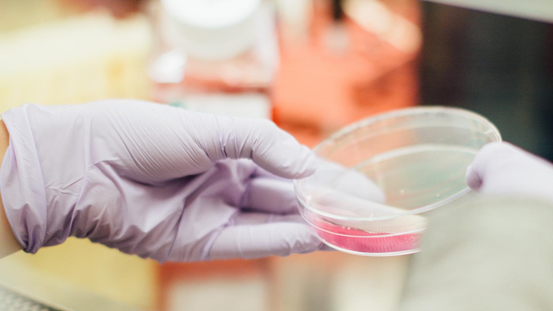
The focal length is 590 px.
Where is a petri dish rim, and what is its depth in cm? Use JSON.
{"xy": [385, 117], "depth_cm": 28.3}
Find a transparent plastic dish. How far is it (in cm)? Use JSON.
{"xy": [390, 176], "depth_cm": 28.3}
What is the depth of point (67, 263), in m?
0.285
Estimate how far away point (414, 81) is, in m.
0.360
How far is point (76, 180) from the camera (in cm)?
22.0
